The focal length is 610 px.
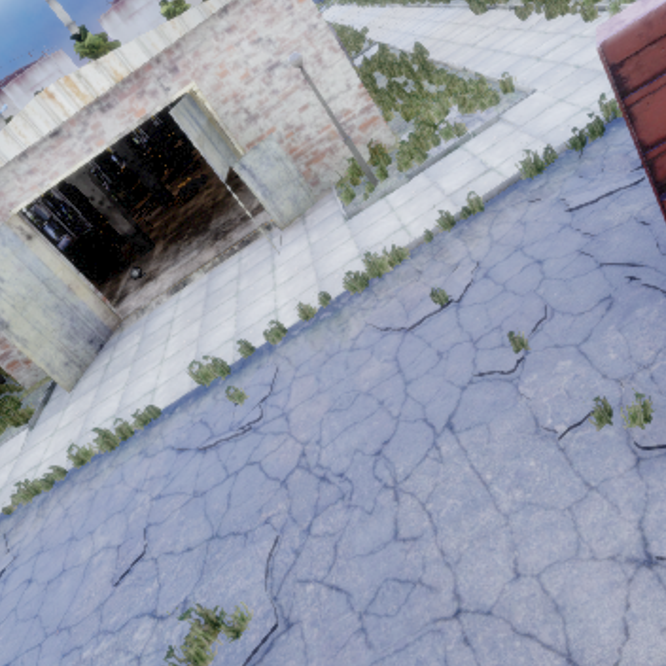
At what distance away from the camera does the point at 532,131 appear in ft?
37.2

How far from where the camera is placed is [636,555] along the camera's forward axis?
15.5 ft

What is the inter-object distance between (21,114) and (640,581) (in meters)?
15.2

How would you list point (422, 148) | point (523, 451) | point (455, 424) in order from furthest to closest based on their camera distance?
point (422, 148) > point (455, 424) > point (523, 451)

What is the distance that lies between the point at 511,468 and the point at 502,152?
24.4 feet

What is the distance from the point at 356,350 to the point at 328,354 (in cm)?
60

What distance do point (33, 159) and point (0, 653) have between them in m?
10.9

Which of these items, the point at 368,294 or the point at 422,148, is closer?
the point at 368,294

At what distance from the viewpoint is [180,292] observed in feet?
54.4

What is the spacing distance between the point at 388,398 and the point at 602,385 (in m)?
2.76

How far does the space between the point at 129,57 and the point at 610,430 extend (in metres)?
13.1

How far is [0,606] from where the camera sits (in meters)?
9.82

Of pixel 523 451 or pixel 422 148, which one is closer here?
pixel 523 451

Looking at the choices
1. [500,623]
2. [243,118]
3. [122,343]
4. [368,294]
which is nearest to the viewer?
[500,623]

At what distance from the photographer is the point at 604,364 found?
20.4 ft

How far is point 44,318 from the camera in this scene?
15.2 meters

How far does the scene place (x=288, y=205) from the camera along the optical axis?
14.9 m

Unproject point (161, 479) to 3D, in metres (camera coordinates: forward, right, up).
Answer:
(9.80, -2.64, -2.23)

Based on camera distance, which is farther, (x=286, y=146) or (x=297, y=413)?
(x=286, y=146)

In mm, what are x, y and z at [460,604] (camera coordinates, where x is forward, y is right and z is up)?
(5323, 1102, -2283)

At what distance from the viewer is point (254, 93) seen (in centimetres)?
1465

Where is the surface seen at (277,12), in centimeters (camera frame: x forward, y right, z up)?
(1381, -131, 763)

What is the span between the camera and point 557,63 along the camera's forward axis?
13225 millimetres
